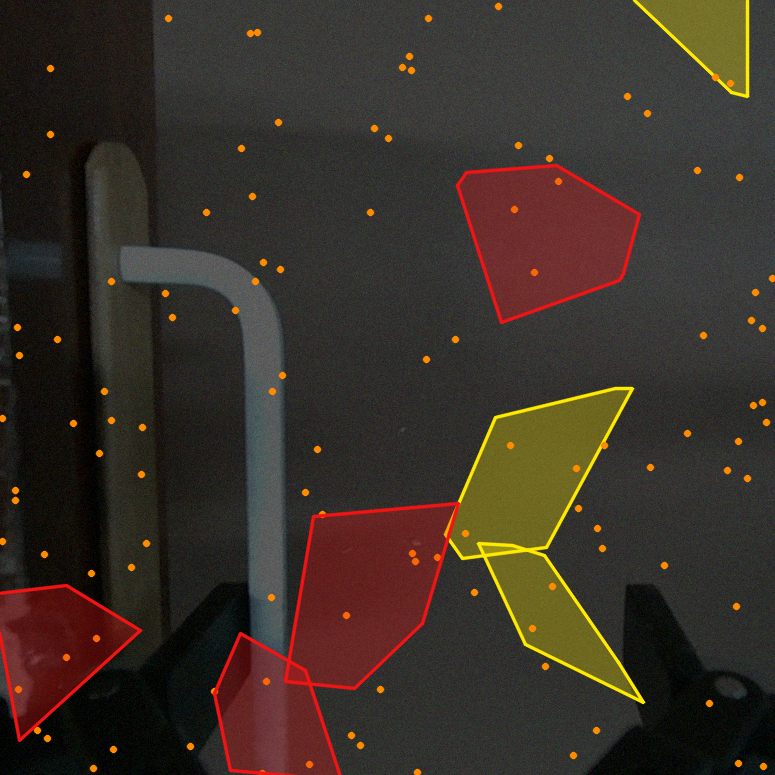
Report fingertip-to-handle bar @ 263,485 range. 7 cm
